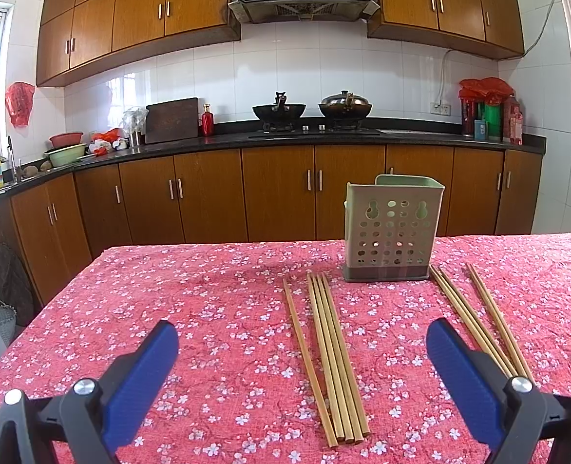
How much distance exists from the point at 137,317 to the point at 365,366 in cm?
27.8

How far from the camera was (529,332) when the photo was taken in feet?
0.828

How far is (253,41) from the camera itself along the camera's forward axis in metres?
1.727

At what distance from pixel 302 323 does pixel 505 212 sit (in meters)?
1.805

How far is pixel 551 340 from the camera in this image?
0.747ft

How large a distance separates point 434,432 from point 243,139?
1.498 meters

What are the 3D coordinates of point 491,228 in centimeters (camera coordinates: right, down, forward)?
(128.2, -3.2, 154.8)

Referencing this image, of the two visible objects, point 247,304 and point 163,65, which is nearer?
point 247,304

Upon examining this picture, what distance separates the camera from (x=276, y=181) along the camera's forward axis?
1503 millimetres

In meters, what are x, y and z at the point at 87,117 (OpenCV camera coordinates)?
(-1.623, -0.938, 1.923)

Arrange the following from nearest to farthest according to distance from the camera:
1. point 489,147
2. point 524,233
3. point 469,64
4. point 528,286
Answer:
point 528,286
point 489,147
point 524,233
point 469,64

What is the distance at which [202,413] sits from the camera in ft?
0.686

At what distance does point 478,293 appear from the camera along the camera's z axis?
0.347 metres

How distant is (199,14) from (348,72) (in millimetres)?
1034

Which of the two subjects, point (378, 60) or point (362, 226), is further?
point (378, 60)

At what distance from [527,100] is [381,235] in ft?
6.764

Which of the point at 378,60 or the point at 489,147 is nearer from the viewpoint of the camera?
the point at 489,147

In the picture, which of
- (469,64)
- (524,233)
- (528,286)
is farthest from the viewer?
(469,64)

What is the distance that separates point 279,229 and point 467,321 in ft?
4.389

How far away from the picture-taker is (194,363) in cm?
26.7

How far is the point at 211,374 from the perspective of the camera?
0.836ft

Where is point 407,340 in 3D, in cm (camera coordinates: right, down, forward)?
(12.7, 11.3, 28.0)

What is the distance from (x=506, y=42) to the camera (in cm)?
128.1
